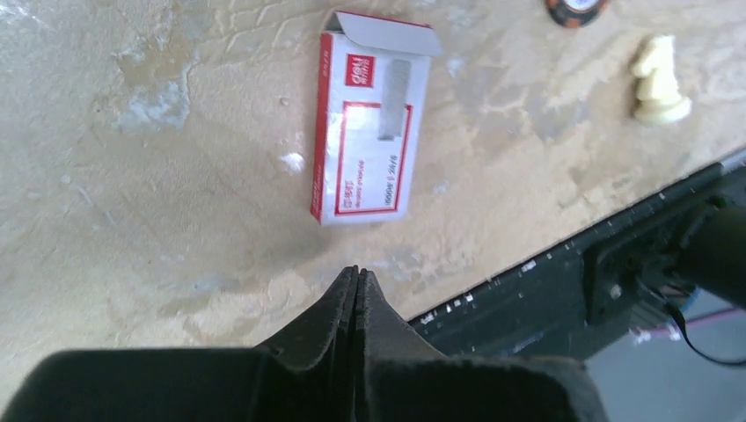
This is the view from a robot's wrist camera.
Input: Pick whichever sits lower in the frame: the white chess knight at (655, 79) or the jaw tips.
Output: The jaw tips.
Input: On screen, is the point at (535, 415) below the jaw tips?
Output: Yes.
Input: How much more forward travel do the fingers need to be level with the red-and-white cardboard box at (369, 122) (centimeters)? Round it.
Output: 3
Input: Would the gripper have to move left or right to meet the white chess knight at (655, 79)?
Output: right
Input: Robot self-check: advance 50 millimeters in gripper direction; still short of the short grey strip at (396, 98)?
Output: No.
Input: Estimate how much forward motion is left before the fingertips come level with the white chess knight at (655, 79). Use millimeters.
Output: 99
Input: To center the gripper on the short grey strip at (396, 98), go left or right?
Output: right
